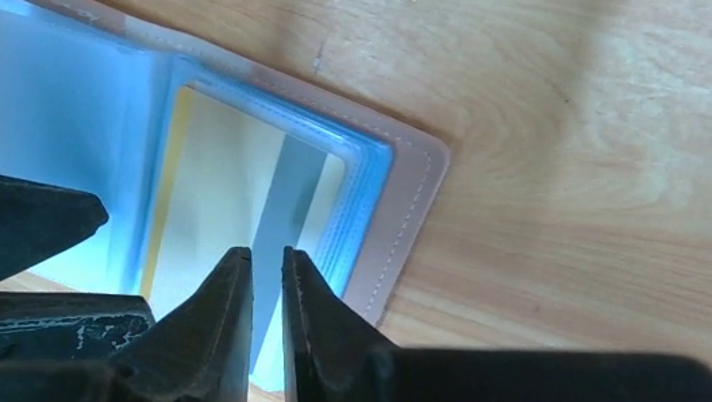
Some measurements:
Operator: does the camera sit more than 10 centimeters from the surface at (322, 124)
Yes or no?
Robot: Yes.
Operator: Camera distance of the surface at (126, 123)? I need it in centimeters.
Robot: 16.9
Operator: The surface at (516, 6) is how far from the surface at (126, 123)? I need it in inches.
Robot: 4.4
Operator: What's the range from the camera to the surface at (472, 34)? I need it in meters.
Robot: 0.142
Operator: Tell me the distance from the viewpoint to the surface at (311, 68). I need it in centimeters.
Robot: 15.7
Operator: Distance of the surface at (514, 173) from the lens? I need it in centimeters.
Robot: 15.2
